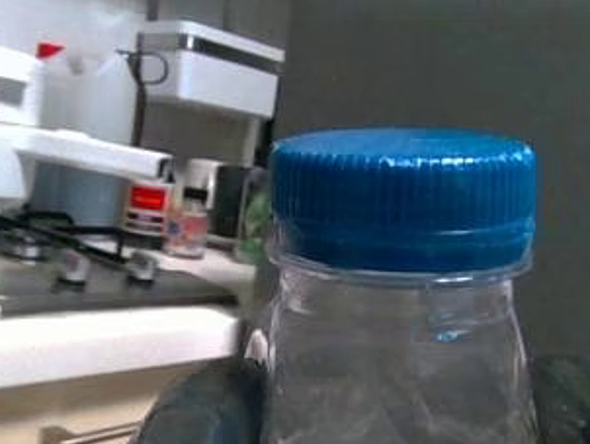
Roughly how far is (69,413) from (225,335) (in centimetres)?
16.1

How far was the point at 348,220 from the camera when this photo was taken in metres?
0.078

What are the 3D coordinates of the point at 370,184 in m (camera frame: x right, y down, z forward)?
(0.007, -0.003, 0.077)

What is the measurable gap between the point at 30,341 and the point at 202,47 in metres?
0.743

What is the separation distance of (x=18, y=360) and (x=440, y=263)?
20.85 inches

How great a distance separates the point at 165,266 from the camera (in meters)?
0.929

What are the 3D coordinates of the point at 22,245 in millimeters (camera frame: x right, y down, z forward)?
(-265, 25, 786)

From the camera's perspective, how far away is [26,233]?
82.3 cm

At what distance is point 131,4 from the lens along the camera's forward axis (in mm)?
1242

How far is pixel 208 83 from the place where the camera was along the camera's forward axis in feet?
4.019

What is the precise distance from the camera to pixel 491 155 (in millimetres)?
79

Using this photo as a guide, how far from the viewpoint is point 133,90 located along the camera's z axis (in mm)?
1041

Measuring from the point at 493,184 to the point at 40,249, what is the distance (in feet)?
2.487

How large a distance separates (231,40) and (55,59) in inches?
11.79

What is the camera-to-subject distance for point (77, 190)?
0.991 m

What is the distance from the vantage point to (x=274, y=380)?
88mm

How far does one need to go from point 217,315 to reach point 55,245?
214 mm

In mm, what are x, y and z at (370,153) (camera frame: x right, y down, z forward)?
(7, -7, 80)
